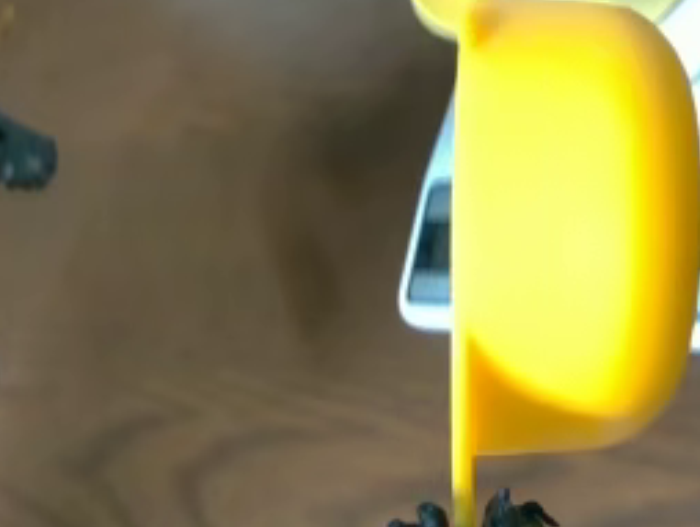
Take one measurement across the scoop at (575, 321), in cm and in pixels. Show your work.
Physical size ≈ 2.8 cm
Edges: (453, 321), (690, 321)
Size in the image = 690 − 453 = 237 px
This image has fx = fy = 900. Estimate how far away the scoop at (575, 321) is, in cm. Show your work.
Distance = focal length × physical size / size in the image = 900 × 2.8 / 237 = 10.6 cm
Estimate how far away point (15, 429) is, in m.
0.566
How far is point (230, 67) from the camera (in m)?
0.603
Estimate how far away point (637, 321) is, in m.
0.099
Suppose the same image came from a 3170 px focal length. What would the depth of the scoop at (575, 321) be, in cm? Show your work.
Distance = focal length × physical size / size in the image = 3170 × 2.8 / 237 = 37.5 cm
